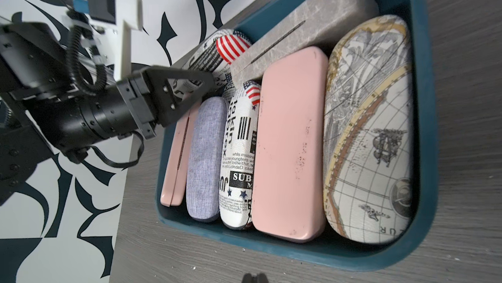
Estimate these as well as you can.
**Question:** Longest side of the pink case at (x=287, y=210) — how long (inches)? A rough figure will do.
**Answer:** 6 inches

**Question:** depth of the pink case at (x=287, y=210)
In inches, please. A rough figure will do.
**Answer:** 7 inches

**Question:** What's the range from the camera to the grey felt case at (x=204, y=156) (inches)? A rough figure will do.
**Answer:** 11 inches

